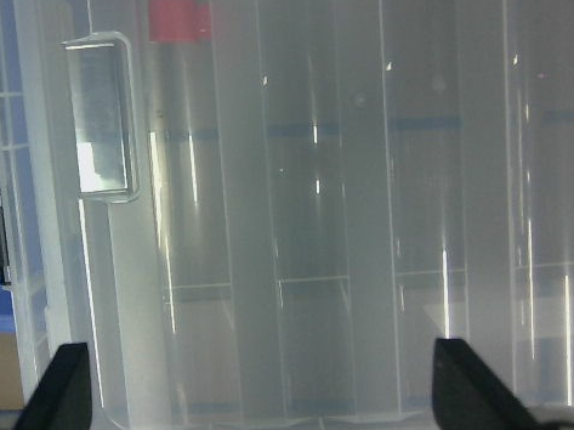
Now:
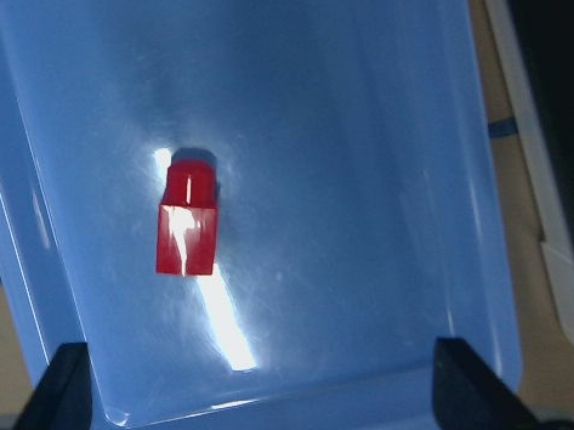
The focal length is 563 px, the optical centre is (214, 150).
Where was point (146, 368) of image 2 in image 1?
out of view
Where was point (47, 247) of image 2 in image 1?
out of view
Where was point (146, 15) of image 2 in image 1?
out of view
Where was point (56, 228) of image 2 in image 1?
out of view
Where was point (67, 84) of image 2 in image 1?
out of view
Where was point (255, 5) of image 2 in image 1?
out of view
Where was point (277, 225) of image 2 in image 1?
out of view
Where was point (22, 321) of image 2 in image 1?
out of view
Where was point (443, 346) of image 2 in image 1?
on the gripper
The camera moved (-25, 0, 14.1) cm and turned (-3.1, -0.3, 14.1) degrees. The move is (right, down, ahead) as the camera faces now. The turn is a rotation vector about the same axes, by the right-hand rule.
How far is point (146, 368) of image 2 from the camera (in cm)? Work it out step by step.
Match in image 1: out of view, so can't triangulate
Estimated depth ≈ 33.5 cm
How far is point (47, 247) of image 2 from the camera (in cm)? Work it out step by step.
Match in image 1: out of view, so can't triangulate
Estimated depth ≈ 31.5 cm
